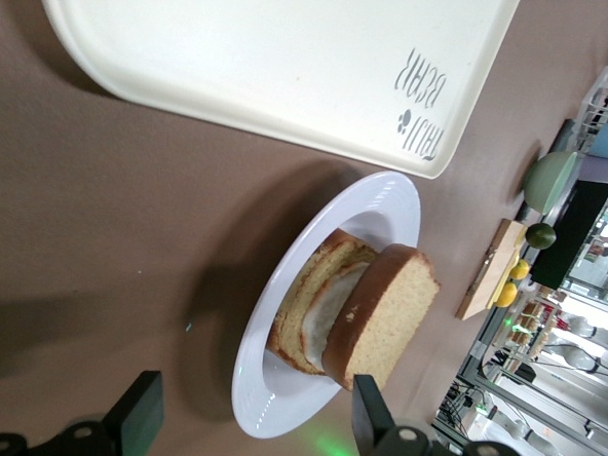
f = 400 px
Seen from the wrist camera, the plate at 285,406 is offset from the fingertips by 1.2 centimeters right.
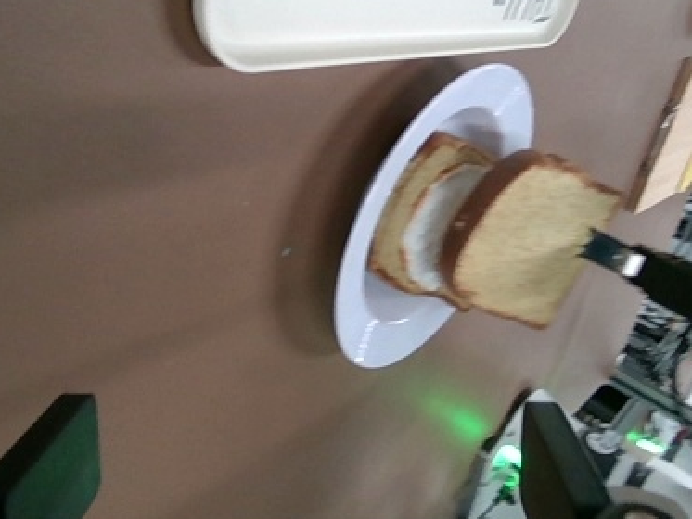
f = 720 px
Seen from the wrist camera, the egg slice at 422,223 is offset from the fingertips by 5.2 centimeters right.
